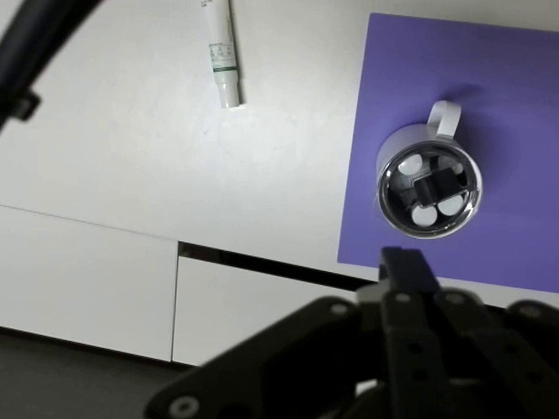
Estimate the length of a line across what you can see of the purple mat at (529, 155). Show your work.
Actual size ≈ 26.0 cm
Edges: (512, 286), (546, 32)
Size in the image = √((546 - 512)² + (286 - 32)²) = 256 px
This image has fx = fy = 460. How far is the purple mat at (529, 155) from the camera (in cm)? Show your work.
Depth = focal length · actual size / size in the image = 460 · 26.0 / 256 = 46.7 cm
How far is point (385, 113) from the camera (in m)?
0.458
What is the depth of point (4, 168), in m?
0.524
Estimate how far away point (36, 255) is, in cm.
56.4
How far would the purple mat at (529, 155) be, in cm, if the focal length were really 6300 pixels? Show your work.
Depth = focal length · actual size / size in the image = 6300 · 26.0 / 256 = 639.8 cm
